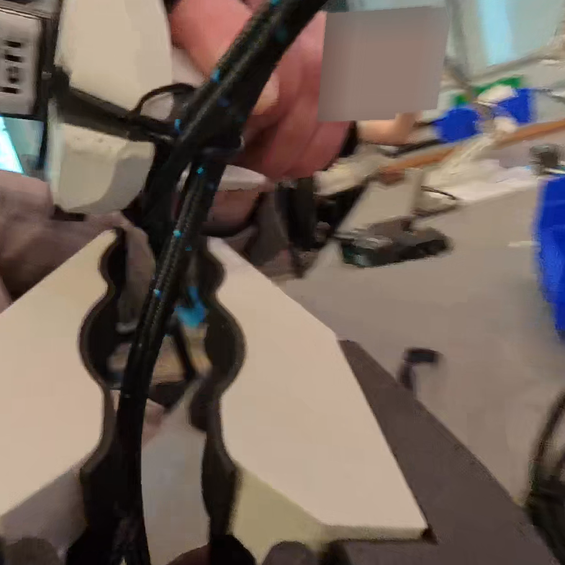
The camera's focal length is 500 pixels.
In terms of distance to the camera, which is greater: point column 120, row 552 or point column 482, row 511?
A: point column 482, row 511
B: point column 120, row 552
=> B: point column 120, row 552
How far off is point column 38, row 16 from whoever took this picture?
A: 18.7 cm
B: 37.4 cm
=> A: 18.7 cm
What is the depth value of point column 284, row 136?
A: 9.1 cm
B: 17.9 cm
C: 12.7 cm
=> B: 17.9 cm
Camera-wise, point column 47, row 80 or point column 412, row 375, which is closer?
A: point column 47, row 80
B: point column 412, row 375
=> A: point column 47, row 80
